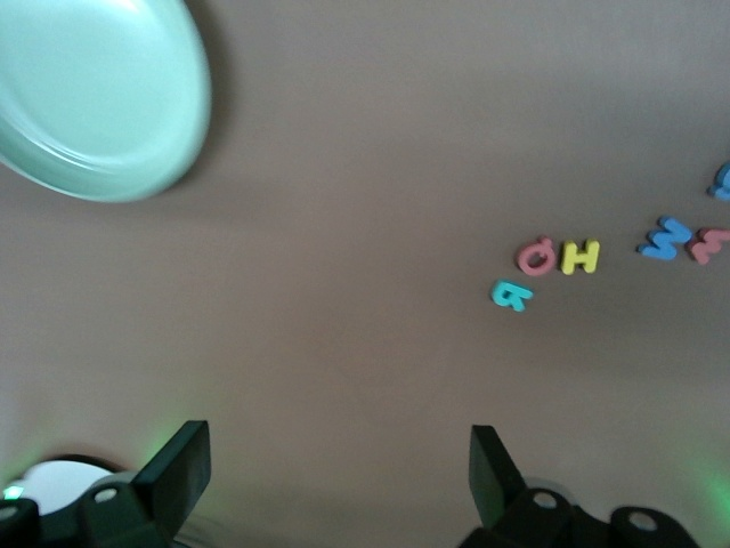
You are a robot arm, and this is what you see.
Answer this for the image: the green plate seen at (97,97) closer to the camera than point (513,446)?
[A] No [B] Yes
B
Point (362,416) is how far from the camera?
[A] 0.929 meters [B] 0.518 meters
B
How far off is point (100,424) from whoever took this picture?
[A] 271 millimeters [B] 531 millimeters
B
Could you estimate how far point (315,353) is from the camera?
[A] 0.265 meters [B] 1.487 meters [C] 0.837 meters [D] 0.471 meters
D
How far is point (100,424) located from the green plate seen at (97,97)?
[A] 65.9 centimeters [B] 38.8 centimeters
B
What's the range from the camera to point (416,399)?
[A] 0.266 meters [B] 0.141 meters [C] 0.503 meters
C
